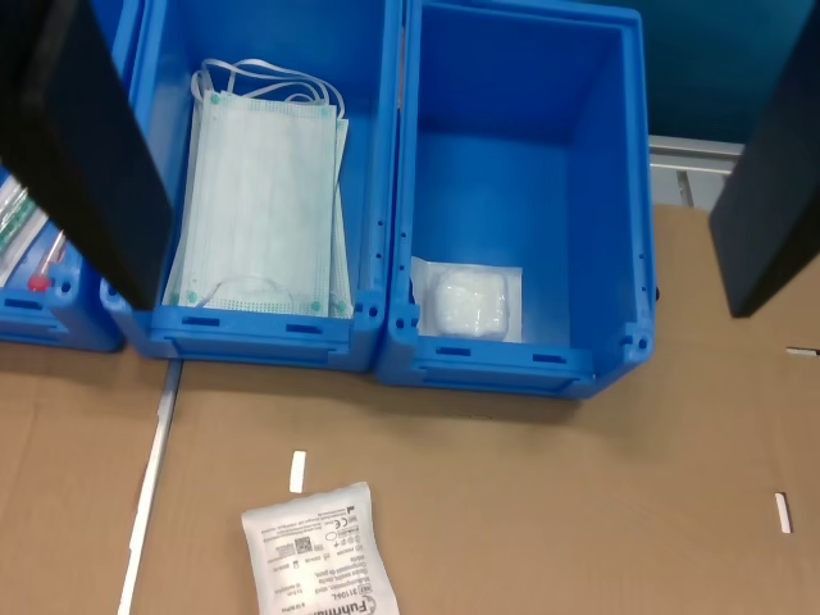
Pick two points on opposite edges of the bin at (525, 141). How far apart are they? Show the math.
Actual span ~ 14.8 cm
Opposite edges: (398, 187), (650, 206)
Span in the image = sqrt((650 - 398)**2 + (206 - 187)**2) = 253 px
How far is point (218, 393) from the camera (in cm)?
50.8
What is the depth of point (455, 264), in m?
0.563
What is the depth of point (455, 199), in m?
0.588
